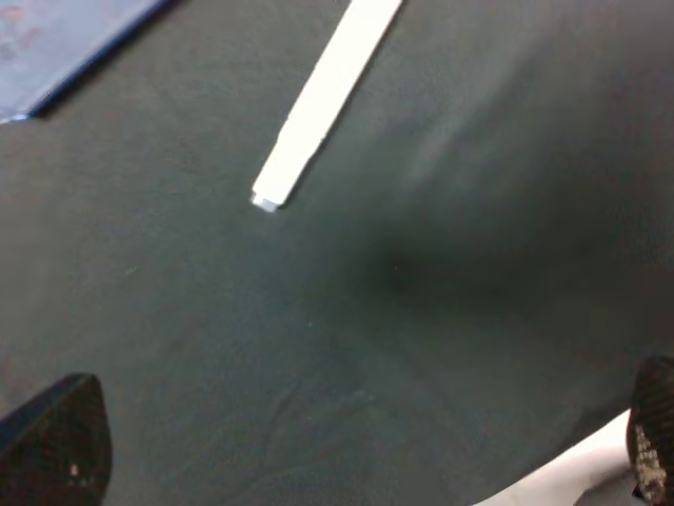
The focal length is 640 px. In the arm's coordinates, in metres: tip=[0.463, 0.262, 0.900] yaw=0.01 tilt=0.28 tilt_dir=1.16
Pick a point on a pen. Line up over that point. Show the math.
Pen: pixel (328, 95)
Spot straight below the gripper: (307, 274)
Gap right in the picture ~ 0.009 m
Gap up in the picture ~ 0.075 m
Picture right, in the arm's axes = (cos(yaw), sin(yaw)) = (cos(0.01), sin(0.01)) = (1.000, 0.010)
Picture up, in the arm's axes = (-sin(yaw), cos(yaw)) = (-0.010, 1.000)
Move = gap right * picture right + gap up * picture up = 0.009 * (1.000, 0.010) + 0.075 * (-0.010, 1.000) = (0.008, 0.075) m
New position = tip + move = (0.463, 0.262) + (0.008, 0.075) = (0.471, 0.337) m
Length of the move = sqrt(0.008**2 + 0.075**2) = 0.075 m
Lined up already (within 0.02 m)? 0.075 >= 0.02, so no
